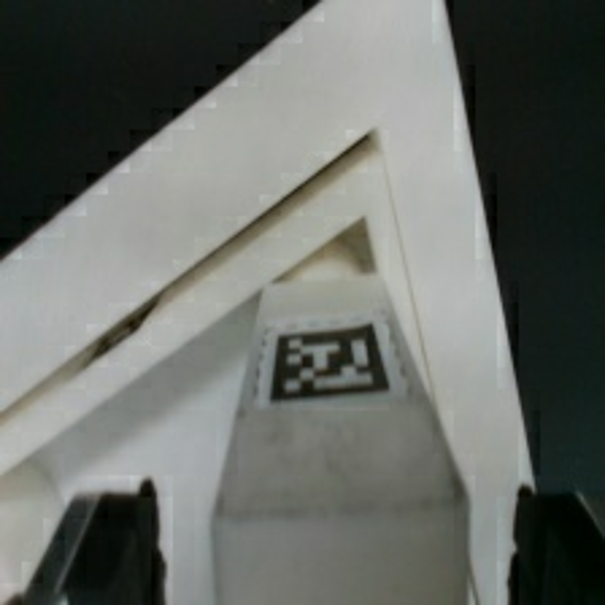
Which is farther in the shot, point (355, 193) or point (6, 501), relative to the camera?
point (6, 501)

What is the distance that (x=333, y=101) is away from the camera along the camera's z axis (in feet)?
0.331

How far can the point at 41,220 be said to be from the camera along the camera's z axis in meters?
0.133

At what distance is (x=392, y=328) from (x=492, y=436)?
0.142 feet

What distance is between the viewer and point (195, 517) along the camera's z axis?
14.6 centimetres

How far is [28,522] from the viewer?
5.32 inches

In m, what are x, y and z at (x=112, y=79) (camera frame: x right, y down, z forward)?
(-0.058, -0.036, 0.126)

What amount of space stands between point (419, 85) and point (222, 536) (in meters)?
0.076

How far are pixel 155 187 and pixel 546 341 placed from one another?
0.121m

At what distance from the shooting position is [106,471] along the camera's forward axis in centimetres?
14.4

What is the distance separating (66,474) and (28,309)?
0.157 feet

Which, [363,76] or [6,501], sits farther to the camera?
[6,501]

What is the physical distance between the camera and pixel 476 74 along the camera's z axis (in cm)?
12.5

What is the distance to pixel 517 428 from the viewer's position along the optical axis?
0.111m

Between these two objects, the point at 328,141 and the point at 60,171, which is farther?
the point at 60,171

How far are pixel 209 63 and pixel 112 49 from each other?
0.093 ft

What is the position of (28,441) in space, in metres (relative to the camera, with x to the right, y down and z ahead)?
(-0.076, 0.022, 0.117)

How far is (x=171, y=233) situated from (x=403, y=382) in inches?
2.49

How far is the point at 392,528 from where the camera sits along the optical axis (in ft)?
0.165

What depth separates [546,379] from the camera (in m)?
0.139

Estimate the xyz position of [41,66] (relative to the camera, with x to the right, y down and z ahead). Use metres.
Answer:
(-0.078, -0.038, 0.126)
